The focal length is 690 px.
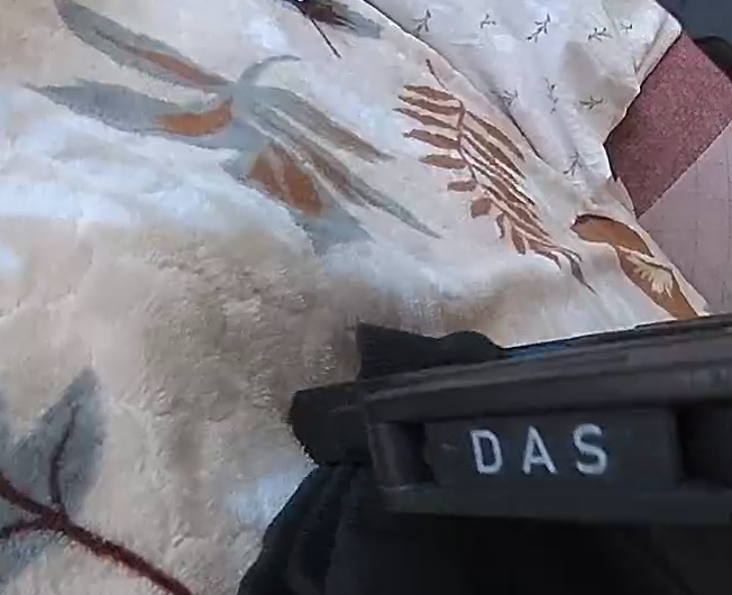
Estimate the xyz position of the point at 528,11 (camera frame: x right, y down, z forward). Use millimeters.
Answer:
(109, -212, 460)

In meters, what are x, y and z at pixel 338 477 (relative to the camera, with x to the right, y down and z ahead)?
(-0.006, 0.036, 0.135)

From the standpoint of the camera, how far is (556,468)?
3.09 inches

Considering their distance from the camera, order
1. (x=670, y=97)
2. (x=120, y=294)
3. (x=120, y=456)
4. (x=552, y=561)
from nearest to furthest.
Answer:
(x=120, y=456), (x=120, y=294), (x=552, y=561), (x=670, y=97)

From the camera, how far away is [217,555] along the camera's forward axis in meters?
0.117

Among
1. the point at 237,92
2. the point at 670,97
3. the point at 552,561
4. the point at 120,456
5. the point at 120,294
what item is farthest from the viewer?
the point at 670,97

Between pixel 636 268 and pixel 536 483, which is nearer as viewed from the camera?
pixel 536 483

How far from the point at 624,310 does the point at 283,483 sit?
0.318m

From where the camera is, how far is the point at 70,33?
0.725 feet

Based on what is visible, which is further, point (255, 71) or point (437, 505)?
point (255, 71)

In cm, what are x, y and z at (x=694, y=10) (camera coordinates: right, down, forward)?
(4.1, -4.1, 8.0)

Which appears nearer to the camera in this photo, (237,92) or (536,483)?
(536,483)

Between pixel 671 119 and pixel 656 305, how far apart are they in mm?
220

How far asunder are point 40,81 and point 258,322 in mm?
115

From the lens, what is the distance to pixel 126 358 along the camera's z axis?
0.432 feet

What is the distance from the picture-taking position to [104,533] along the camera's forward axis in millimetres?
108

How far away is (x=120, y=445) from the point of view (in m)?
0.120

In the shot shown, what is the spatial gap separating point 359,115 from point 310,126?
5.8 centimetres

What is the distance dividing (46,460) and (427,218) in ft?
0.687

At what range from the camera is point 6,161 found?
0.520 ft

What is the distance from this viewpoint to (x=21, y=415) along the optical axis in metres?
0.116

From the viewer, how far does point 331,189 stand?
25.2 cm

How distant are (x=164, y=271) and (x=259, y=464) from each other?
0.154 ft
